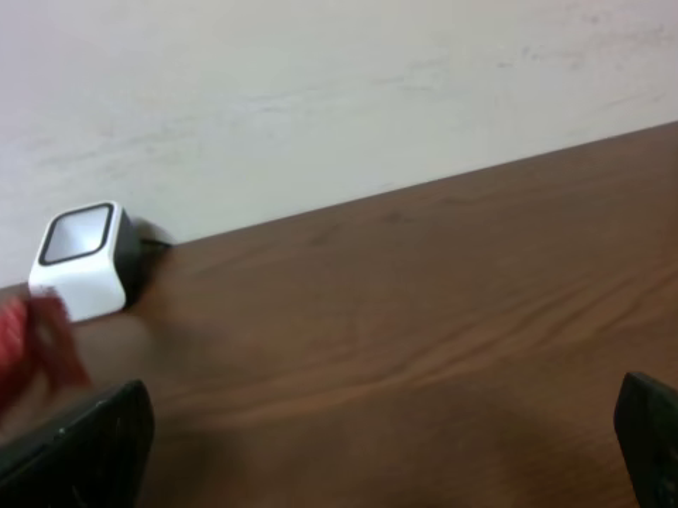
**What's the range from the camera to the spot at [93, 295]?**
Looking through the camera, the spot at [93, 295] is about 0.488 metres away.

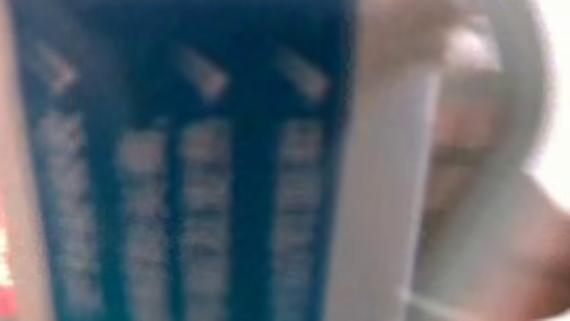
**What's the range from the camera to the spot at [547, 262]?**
Looking through the camera, the spot at [547, 262] is about 0.649 metres away.

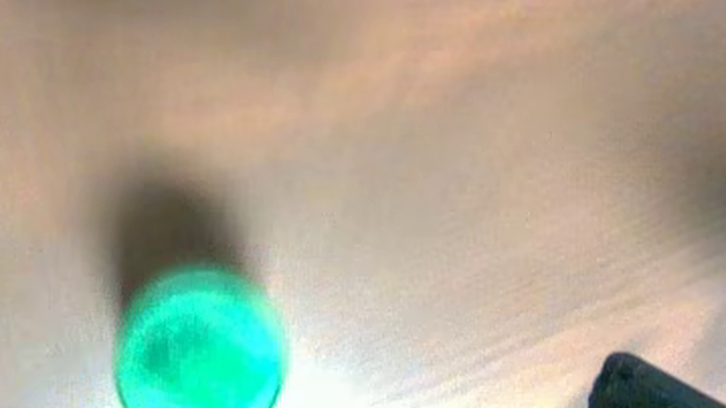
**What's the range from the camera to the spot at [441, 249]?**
Looking through the camera, the spot at [441, 249] is about 0.390 metres away.

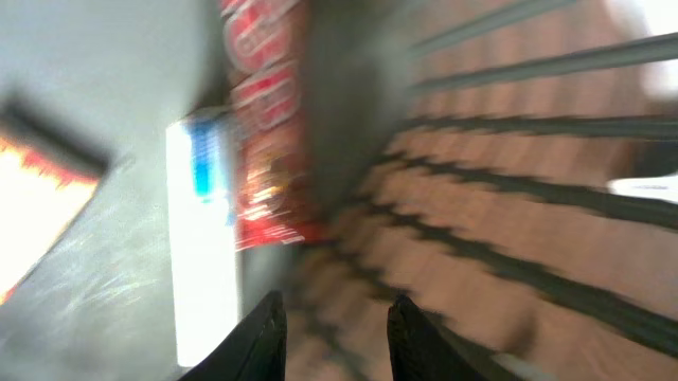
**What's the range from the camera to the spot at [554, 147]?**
Looking through the camera, the spot at [554, 147] is about 0.151 metres away.

